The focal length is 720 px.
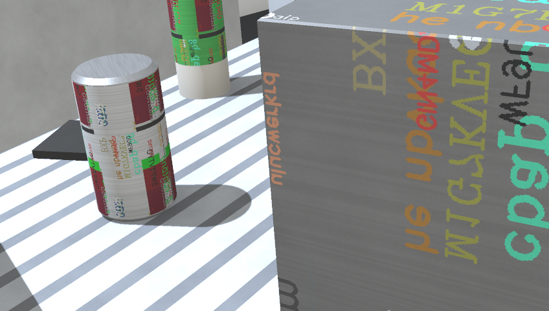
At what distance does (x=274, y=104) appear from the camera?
245 millimetres

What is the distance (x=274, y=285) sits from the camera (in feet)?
1.595

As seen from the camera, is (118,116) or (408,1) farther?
(118,116)

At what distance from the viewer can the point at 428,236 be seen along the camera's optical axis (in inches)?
9.25

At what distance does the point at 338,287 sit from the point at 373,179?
0.050 meters

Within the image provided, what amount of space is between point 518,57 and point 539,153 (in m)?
0.029

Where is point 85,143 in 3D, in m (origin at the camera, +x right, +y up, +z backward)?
(-0.147, 0.009, -0.559)

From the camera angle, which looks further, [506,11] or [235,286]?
[235,286]

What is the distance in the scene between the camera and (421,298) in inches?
9.72

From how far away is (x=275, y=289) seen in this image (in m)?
0.482

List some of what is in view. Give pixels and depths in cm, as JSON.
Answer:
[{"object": "can", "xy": [125, 135], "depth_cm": 54.0}]

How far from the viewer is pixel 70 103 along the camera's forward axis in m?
1.074

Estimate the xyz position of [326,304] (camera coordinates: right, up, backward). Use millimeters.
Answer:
(20, -56, -271)

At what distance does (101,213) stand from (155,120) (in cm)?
9.5

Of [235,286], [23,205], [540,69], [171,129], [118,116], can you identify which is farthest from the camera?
[171,129]

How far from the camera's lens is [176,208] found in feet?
1.938

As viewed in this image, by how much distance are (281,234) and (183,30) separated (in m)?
0.546

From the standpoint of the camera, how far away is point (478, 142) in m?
0.212
